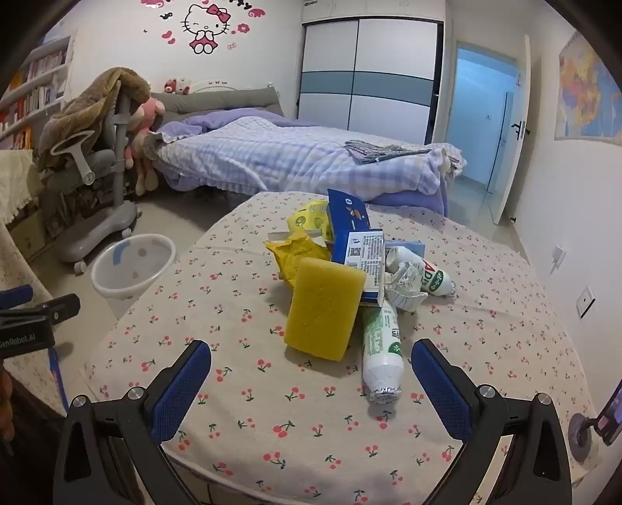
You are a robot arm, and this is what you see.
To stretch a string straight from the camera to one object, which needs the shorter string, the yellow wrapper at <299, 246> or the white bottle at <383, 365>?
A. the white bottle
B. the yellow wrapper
A
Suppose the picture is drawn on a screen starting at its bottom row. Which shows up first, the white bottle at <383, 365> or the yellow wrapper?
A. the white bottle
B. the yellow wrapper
A
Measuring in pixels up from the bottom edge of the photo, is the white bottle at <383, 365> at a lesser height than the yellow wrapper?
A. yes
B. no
A
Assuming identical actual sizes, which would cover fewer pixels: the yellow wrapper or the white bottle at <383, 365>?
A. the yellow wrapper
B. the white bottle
A
